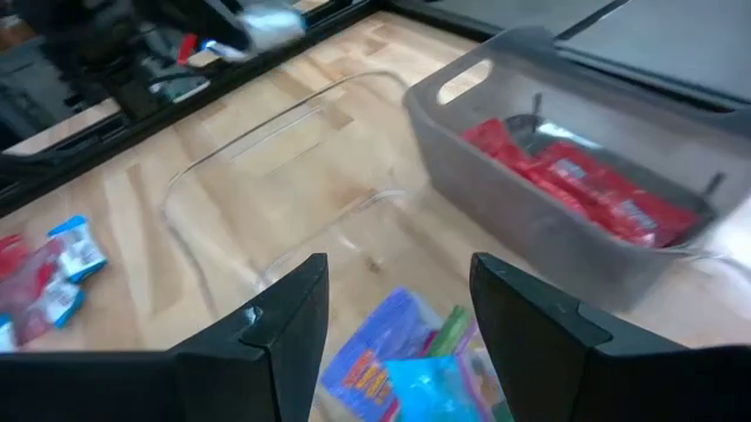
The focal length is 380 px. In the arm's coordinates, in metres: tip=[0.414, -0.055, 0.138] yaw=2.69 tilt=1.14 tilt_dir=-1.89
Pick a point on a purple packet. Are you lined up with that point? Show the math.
Purple packet: pixel (390, 338)
Spot straight below the gripper: (452, 394)
Gap right in the picture ≈ -0.034 m
Gap up in the picture ≈ 0.040 m
Picture right, in the arm's axes = (cos(yaw), sin(yaw)) = (cos(2.69), sin(2.69)) = (-0.900, 0.436)
Picture up, in the arm's axes = (-sin(yaw), cos(yaw)) = (-0.436, -0.900)
Move = gap right × picture right + gap up × picture up = -0.034 × (-0.900, 0.436) + 0.040 × (-0.436, -0.900) = (0.013, -0.051) m
New position = tip + move = (0.414, -0.055) + (0.013, -0.051) = (0.427, -0.106) m
Distance to move = √(0.013² + (-0.051)²) = 0.053 m
Lined up (within 0.02 m)? 0.053 ≥ 0.02, so no
